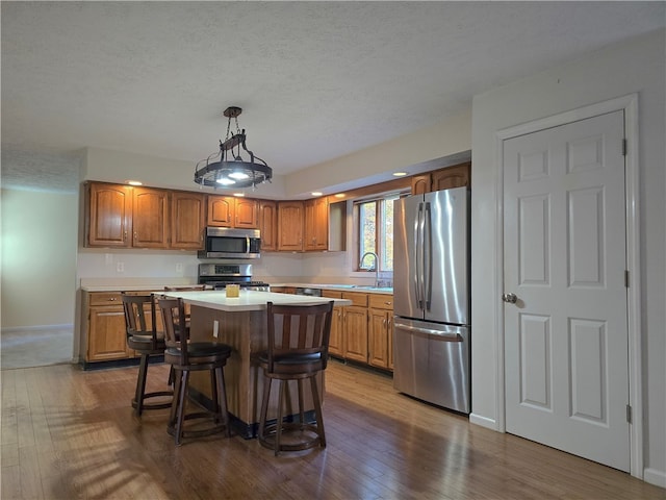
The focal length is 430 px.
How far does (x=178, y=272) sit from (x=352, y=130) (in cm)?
319

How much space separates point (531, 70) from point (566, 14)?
0.64 metres

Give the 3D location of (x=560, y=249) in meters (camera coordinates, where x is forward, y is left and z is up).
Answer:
(2.79, -1.46, 0.00)

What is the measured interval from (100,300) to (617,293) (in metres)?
4.82

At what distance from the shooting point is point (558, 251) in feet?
9.19

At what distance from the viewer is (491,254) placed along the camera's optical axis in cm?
318

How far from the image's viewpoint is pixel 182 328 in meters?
2.62

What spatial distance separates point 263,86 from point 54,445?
275 cm

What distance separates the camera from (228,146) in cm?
331

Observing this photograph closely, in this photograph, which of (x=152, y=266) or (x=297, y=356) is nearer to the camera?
(x=297, y=356)

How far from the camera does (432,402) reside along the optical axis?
3.59m

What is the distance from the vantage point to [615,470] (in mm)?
2467

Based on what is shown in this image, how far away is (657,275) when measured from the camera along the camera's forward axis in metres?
2.36

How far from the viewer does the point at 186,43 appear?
255 cm

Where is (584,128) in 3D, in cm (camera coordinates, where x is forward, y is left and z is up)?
(269, -156, 75)

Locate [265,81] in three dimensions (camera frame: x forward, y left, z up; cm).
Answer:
(308, 48, 119)

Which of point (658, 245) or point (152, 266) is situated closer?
point (658, 245)

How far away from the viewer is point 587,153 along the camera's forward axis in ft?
8.78

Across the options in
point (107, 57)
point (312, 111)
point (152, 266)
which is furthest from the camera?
point (152, 266)

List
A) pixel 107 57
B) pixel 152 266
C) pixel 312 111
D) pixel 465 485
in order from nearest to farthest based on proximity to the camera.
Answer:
pixel 465 485 → pixel 107 57 → pixel 312 111 → pixel 152 266

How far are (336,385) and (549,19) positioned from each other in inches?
132

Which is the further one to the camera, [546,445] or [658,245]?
[546,445]

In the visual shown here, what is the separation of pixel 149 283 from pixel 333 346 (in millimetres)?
2506
